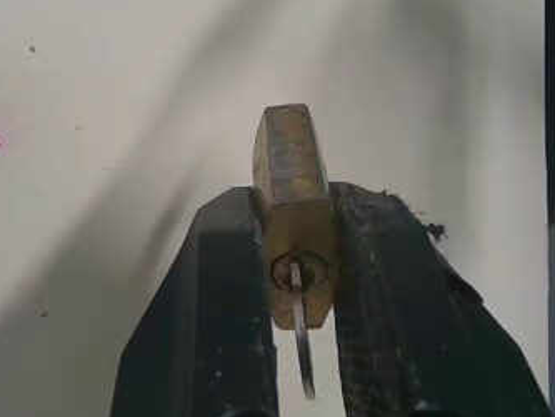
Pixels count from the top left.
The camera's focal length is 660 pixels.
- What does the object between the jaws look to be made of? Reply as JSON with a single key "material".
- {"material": "brass-coloured metal"}
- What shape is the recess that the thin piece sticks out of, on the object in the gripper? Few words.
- Round
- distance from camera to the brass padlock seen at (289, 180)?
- 8.8 centimetres.
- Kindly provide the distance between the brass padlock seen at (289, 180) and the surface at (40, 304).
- 5.8 centimetres.
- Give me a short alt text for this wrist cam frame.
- Dark gripper jaws holding a brass-coloured lock
